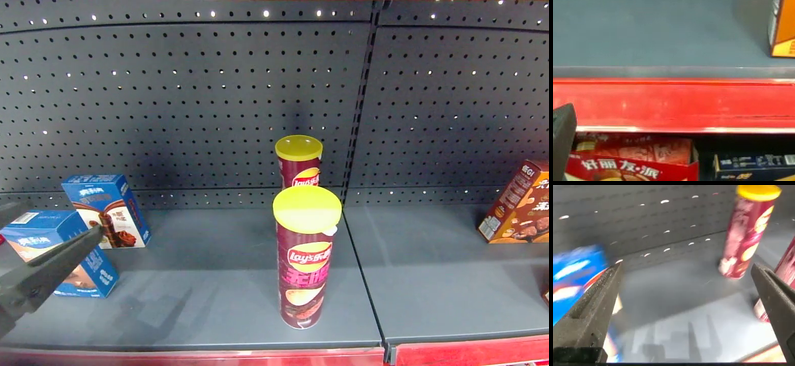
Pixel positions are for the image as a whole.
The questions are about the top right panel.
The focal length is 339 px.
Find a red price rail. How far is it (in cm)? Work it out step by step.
Position in the image: (664, 101)
Opposite edges: (715, 133), (715, 79)
Size in the image = 133 − 79 = 54 px
Physical size ≈ 4.2 cm
Distance = focal length × physical size ÷ size in the image = 339 × 4.2 ÷ 54 = 26.4 cm
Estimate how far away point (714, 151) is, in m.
0.641
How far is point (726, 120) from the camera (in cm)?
25.8
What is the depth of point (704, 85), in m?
0.246
